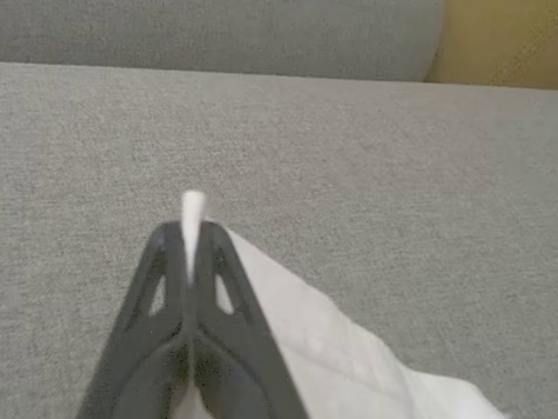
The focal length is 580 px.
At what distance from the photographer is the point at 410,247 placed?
0.754 feet

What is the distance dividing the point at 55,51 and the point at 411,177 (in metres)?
0.218

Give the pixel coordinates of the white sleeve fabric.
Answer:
(376, 401)

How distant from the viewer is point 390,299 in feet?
0.688

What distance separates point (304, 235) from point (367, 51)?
295 mm

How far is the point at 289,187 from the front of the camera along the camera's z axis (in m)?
0.224

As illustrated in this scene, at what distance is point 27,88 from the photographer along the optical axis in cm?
20.7

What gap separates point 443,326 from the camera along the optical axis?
8.35 inches

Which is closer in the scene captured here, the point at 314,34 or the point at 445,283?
the point at 445,283

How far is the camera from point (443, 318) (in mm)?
214

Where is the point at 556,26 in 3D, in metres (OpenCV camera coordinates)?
(0.232, -0.155, 0.516)

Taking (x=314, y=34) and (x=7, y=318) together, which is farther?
(x=314, y=34)

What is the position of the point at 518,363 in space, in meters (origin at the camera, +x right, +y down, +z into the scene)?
(0.083, 0.054, 0.216)

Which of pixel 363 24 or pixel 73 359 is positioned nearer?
pixel 73 359

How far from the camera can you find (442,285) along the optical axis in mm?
224

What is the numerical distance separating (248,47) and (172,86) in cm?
17.4

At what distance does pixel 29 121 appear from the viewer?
19.6 centimetres
